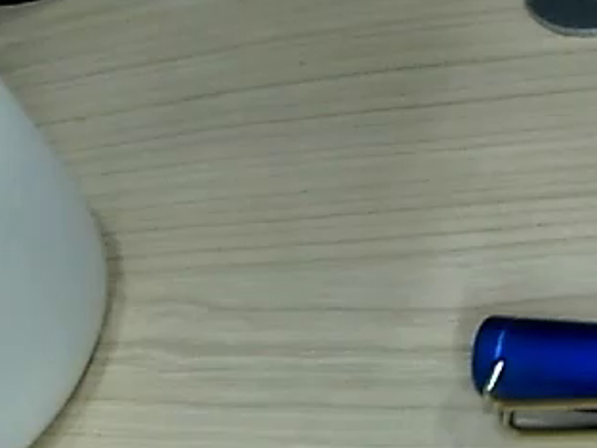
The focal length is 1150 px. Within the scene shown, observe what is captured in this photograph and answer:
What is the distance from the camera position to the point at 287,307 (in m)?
0.195

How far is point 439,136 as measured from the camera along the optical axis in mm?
209

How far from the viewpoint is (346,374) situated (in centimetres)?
18.1

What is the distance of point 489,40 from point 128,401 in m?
0.099

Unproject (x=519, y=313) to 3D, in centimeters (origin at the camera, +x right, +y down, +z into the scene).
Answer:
(3.5, 1.4, 17.9)

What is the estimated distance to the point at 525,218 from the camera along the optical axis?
19.1 cm

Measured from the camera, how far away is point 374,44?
23.3 centimetres

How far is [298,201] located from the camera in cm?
21.3

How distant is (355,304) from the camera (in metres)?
0.190

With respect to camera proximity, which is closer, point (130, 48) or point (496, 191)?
point (496, 191)

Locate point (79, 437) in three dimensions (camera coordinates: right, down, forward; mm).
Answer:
(-39, 38, 198)

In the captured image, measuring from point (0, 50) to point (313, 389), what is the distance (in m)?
0.178

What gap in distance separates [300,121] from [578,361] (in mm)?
88

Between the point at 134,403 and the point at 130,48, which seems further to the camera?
the point at 130,48

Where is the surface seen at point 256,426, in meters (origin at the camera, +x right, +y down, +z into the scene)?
(-0.007, 0.032, 0.181)

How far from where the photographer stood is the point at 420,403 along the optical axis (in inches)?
6.80

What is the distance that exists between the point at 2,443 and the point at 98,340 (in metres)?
0.031

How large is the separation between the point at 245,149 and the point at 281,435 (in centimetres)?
7.1

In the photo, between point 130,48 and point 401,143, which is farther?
point 130,48

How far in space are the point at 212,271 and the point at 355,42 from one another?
6.1 centimetres

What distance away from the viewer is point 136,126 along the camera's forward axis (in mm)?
253
